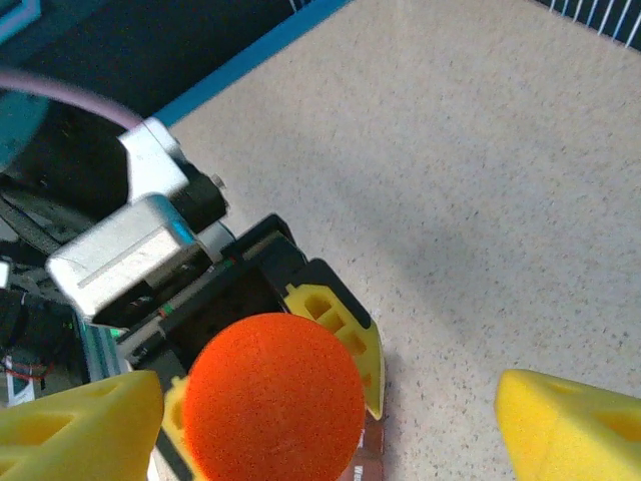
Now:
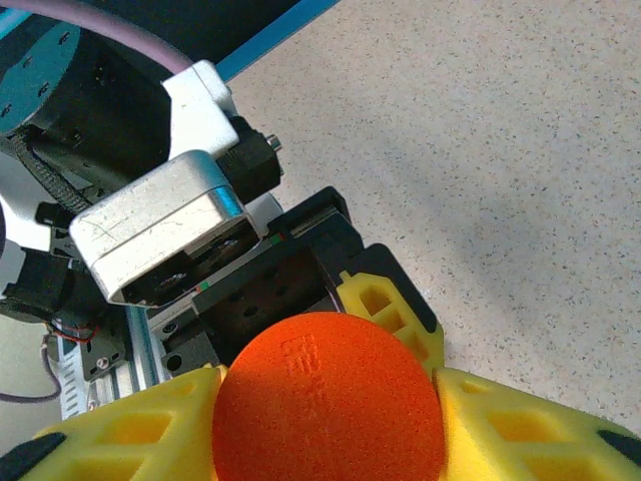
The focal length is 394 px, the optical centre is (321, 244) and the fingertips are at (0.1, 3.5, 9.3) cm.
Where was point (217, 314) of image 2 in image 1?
[182, 333]
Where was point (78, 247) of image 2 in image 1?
[58, 280]
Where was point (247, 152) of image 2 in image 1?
[196, 192]
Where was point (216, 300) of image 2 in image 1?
[180, 319]
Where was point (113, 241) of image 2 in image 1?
[89, 272]
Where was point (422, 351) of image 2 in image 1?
[360, 346]
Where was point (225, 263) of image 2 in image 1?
[184, 285]
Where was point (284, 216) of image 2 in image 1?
[236, 243]
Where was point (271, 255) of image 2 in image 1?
[225, 276]
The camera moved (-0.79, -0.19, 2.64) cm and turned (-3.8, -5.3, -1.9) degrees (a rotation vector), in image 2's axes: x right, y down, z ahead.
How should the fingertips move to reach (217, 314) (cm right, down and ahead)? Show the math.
Same point in image 1: (182, 333)
Lens distortion: small
With the camera's turn undone = (182, 333) rotated by (3.8, 5.3, 1.9) degrees = (221, 300)
Parallax in y = 300 - 314 = -14 px
Pixels from centre = 300 - 244 = 56 px
Depth = (focal length * move down - pixels from centre * move ahead) / parallax = (394 * (-0.19) - 56 * 2.64) / (-14) = (-74.86 - 147.84) / (-14) = -222.7 / (-14) = 15.9 cm
Right of the camera = (x - centre x) * depth / focal length = (217 - 321) * 15.9 / 394 = -4.2 cm
Down from the camera = (y - centre y) * depth / focal length = (314 - 244) * 15.9 / 394 = 2.8 cm
Offset = (right, down, depth) - fingertips = (-4.2, 2.8, 15.9) - (0.1, 3.5, 9.3) = (-4.3, -0.7, 6.6) cm
Between the fingers? no
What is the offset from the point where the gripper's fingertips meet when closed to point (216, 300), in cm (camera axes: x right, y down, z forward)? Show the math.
Same point in image 1: (180, 319)
Lens distortion: small
With the camera's turn undone = (180, 319) rotated by (3.8, 5.3, 1.9) degrees = (219, 287)
Parallax in y = 287 - 300 = -13 px
Pixels from centre = 287 - 244 = 43 px
Depth = (focal length * move down - pixels from centre * move ahead) / parallax = (394 * (-0.19) - 43 * 2.64) / (-13) = (-74.86 - 113.52) / (-13) = -188.38 / (-13) = 14.5 cm
Right of the camera = (x - centre x) * depth / focal length = (216 - 321) * 14.5 / 394 = -3.9 cm
Down from the camera = (y - centre y) * depth / focal length = (300 - 244) * 14.5 / 394 = 2.1 cm
Offset = (right, down, depth) - fingertips = (-3.9, 2.1, 14.5) - (0.1, 3.5, 9.3) = (-4.0, -1.4, 5.2) cm
Between the fingers? no
